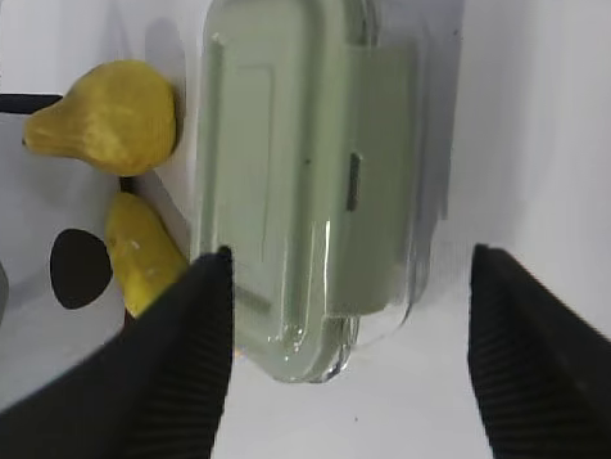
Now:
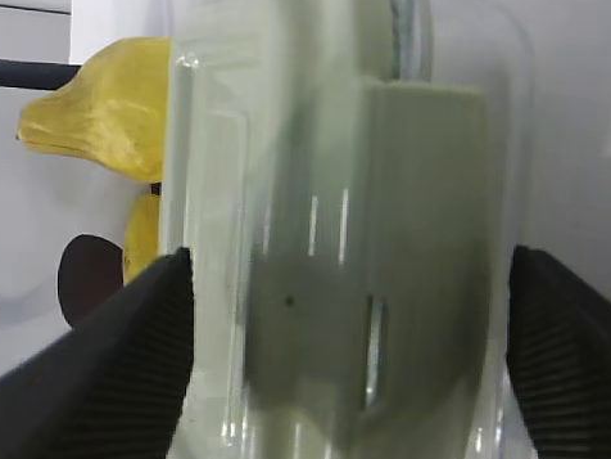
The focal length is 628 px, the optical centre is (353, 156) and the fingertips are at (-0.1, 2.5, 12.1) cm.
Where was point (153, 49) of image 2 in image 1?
[133, 67]
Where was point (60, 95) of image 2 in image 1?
[59, 107]
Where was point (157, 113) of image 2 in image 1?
[138, 115]
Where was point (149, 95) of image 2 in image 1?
[131, 101]
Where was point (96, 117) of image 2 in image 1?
[90, 121]
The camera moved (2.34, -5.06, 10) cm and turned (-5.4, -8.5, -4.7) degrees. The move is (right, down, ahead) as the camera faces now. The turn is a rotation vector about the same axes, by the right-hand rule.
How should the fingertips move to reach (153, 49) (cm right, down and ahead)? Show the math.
Match in image 1: (133, 67)
Lens distortion: small
With the camera's turn undone = (133, 67) rotated by (5.4, 8.5, 4.7) degrees = (240, -3)
Shift in x = 240 - 153 = 87 px
Pixels from centre = 240 - 353 = -113 px
Depth = (focal length * move right - pixels from centre * move ahead) / shift = (628 * 2.34 - (-113) * 10) / 87 = (1469.52 - (-1130)) / 87 = 2599.52 / 87 = 29.9 cm
Right of the camera = (x - centre x) * depth / focal length = (153 - 353) * 29.9 / 628 = -9.5 cm
Down from the camera = (y - centre y) * depth / focal length = (49 - 156) * 29.9 / 628 = -5.1 cm
From the fingertips = (right, down, depth) - fingertips = (-9.5, -5.1, 29.9) - (-0.1, 2.5, 12.1) = (-9.4, -7.6, 17.8) cm
Between the fingers? no
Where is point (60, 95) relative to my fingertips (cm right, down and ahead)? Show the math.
Match in image 1: (59, 107)
Lens distortion: small
With the camera's turn undone = (59, 107) rotated by (5.4, 8.5, 4.7) degrees = (170, 32)
Shift in x = 170 - 60 = 110 px
Pixels from centre = 170 - 353 = -183 px
Depth = (focal length * move right - pixels from centre * move ahead) / shift = (628 * 2.34 - (-183) * 10) / 110 = (1469.52 - (-1830)) / 110 = 3299.52 / 110 = 30.0 cm
Right of the camera ~ -13.8 cm
Down from the camera ~ -2.9 cm
From the fingertips = (right, down, depth) - fingertips = (-13.8, -2.9, 30.0) - (-0.1, 2.5, 12.1) = (-13.7, -5.4, 17.9) cm
Between the fingers? no
